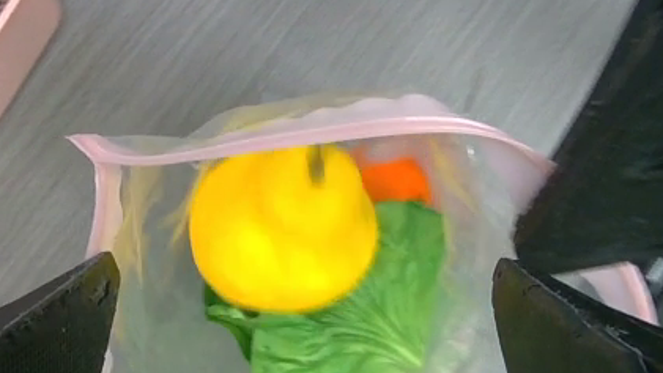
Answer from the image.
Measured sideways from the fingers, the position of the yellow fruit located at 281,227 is 0.013 m left.
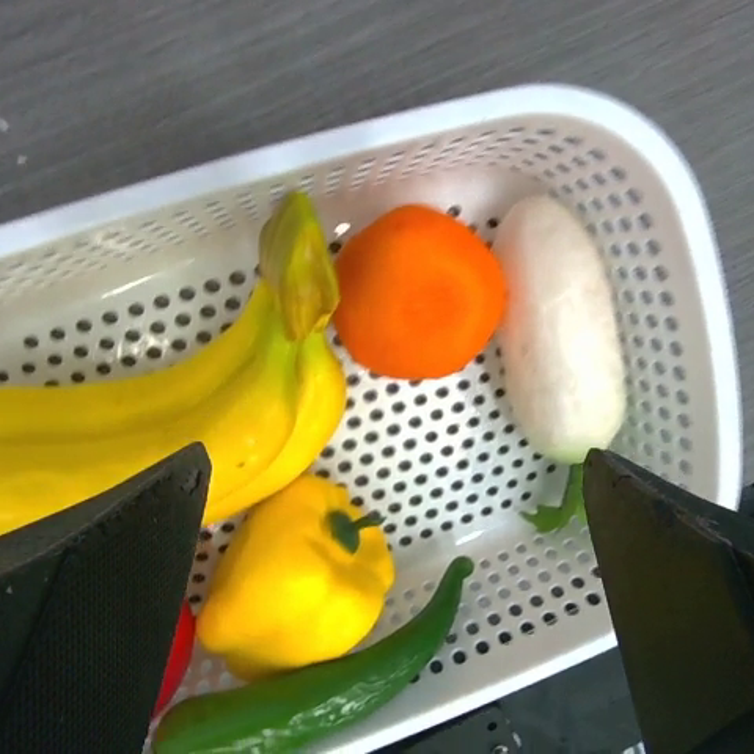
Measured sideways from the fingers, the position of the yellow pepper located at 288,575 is 0.049 m left.
